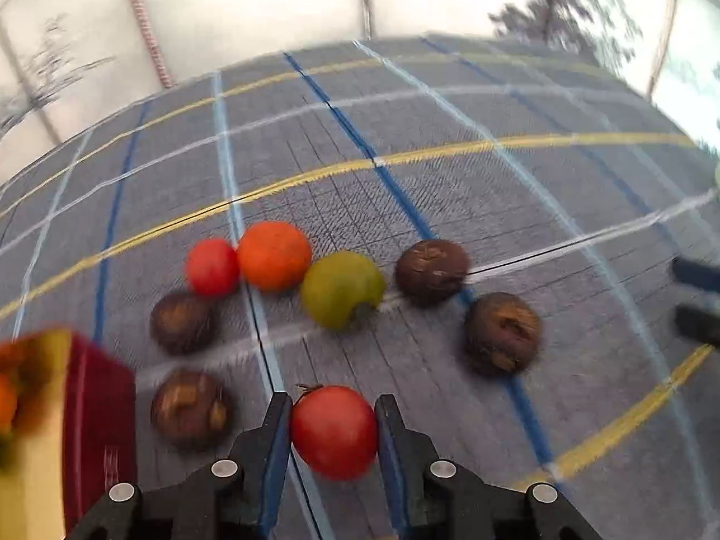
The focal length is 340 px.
To fit around the green tomato near (340, 282), the fingers should spread 35 mm.
